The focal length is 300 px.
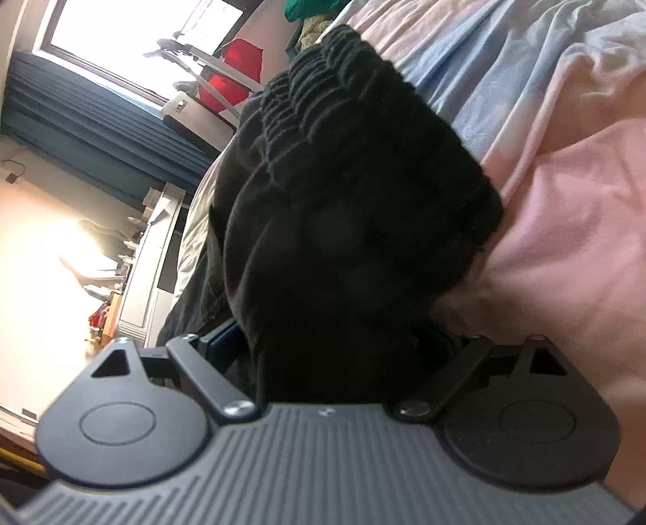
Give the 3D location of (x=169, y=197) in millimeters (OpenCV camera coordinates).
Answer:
(-1097, -395, 1862)

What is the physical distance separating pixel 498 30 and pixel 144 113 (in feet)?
6.881

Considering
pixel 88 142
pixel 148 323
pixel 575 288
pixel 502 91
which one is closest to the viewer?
pixel 575 288

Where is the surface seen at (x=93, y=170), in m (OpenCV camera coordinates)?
(-1.838, -0.662, 1.771)

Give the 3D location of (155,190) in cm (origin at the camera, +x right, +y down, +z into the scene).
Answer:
(-124.3, -46.0, 188.8)

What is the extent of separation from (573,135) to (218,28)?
2116 mm

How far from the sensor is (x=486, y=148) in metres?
0.151

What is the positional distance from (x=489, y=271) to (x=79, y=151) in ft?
8.595

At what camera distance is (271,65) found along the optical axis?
159.6 centimetres

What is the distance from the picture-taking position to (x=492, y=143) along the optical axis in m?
0.149

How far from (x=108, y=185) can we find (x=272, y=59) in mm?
1571

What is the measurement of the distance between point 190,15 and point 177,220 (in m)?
1.517

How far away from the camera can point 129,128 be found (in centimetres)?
162.3

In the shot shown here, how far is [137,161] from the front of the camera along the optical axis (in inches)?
71.76

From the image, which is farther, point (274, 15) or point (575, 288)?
point (274, 15)

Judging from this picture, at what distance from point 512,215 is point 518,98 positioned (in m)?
0.084

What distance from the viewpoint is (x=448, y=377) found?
6.7 cm

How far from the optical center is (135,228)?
1836 millimetres

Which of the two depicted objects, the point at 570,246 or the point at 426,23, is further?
the point at 426,23

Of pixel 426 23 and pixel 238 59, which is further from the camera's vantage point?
pixel 238 59

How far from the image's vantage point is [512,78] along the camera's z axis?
0.150 metres

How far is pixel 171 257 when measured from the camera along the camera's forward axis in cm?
207.2

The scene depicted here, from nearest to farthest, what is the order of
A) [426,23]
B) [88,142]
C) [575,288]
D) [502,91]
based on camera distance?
[575,288], [502,91], [426,23], [88,142]
